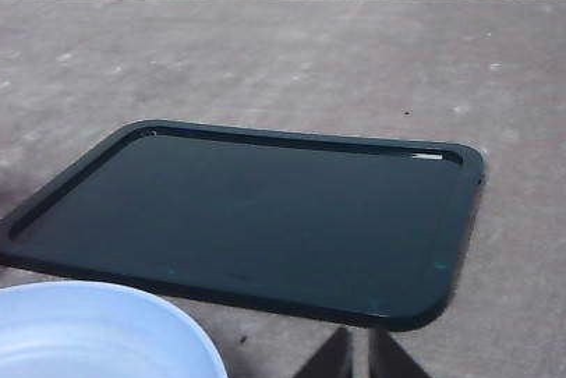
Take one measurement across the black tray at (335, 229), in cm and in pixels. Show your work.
Real span ~ 26.7 cm
Edges: (21, 204), (463, 239)
Span in pixels = sqrt((463 - 21)**2 + (239 - 204)**2) = 443 px
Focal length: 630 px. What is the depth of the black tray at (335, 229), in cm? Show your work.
Depth = focal length * real span / span in pixels = 630 * 26.7 / 443 = 38.0 cm
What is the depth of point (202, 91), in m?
0.536
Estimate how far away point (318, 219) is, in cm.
35.7
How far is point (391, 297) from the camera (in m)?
0.298
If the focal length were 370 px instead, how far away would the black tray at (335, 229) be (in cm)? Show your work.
Depth = focal length * real span / span in pixels = 370 * 26.7 / 443 = 22.3 cm
